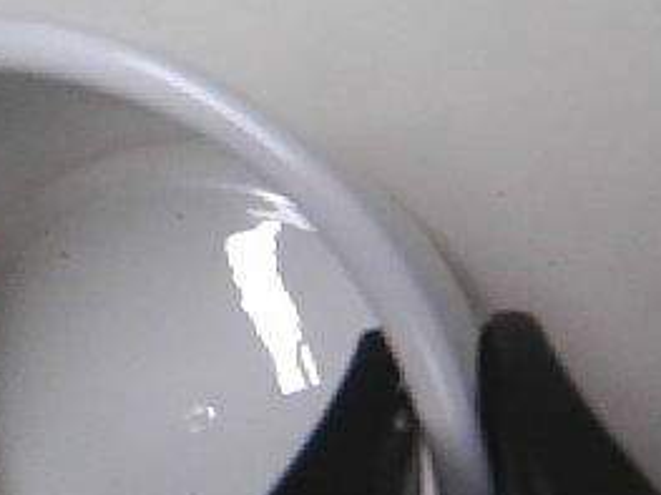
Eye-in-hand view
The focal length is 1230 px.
**Question:** Give the depth of point x=511, y=481 relative to the camera.
**Answer:** 89 millimetres

**Question:** Out of point x=589, y=217 and point x=418, y=423, which one is the farther away?
**Answer:** point x=589, y=217

**Question:** Tell me the distance from the viewpoint to point x=11, y=420.
**Answer:** 183 millimetres

**Question:** From this vantage point, how far off is point x=541, y=96?
**Answer:** 203 millimetres

**Question:** Quick one: depth of point x=250, y=453?
**Answer:** 182 millimetres

**Question:** From where this photo was taken, how far away is point x=224, y=61?
**Answer:** 203 millimetres

**Question:** How far is it from point x=511, y=481 over to point x=541, y=96?
**Answer:** 123 millimetres

